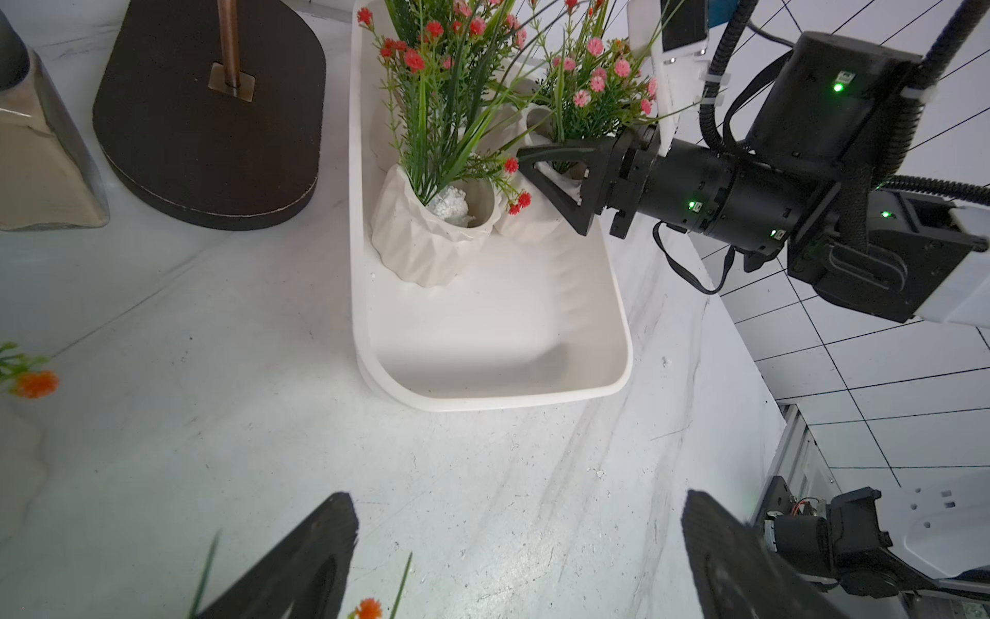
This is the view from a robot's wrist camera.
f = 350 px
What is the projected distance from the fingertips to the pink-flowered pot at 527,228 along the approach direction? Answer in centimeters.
Roughly 29.5 cm

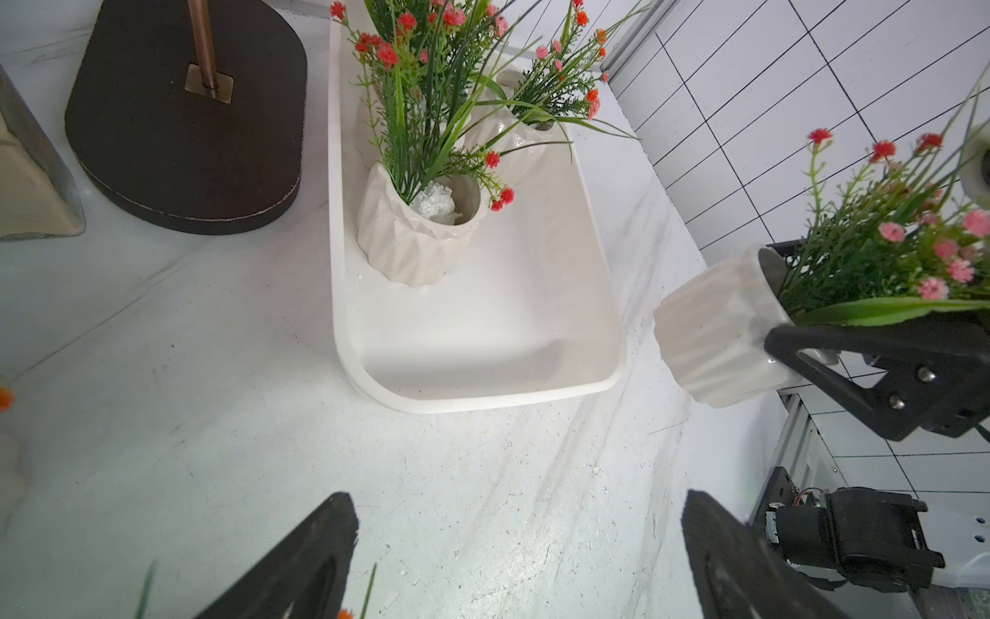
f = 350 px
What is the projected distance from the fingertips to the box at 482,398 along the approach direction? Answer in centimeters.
Roughly 11.6 cm

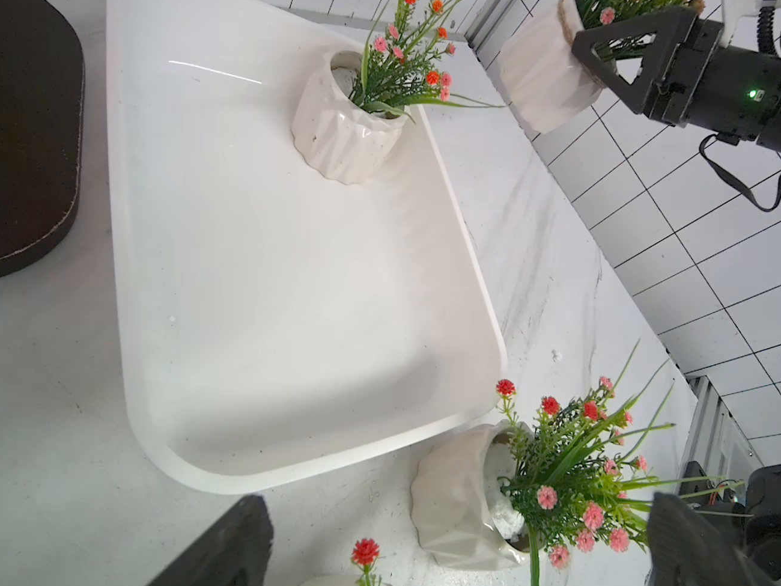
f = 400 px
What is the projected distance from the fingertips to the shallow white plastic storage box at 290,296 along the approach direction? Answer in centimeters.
Roughly 21.9 cm

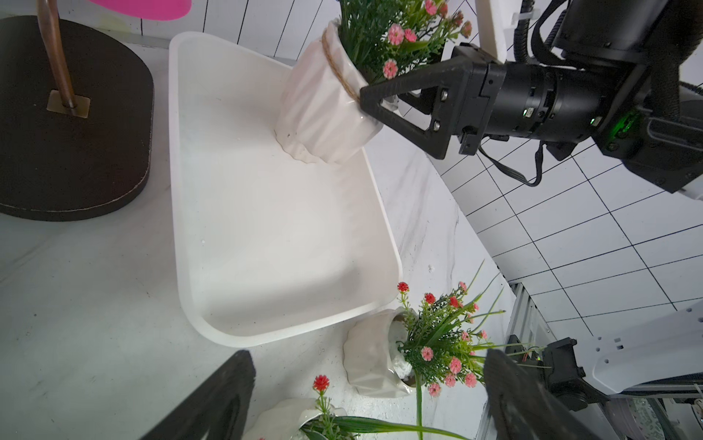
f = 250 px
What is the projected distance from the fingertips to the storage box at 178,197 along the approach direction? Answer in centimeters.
Roughly 13.2 cm

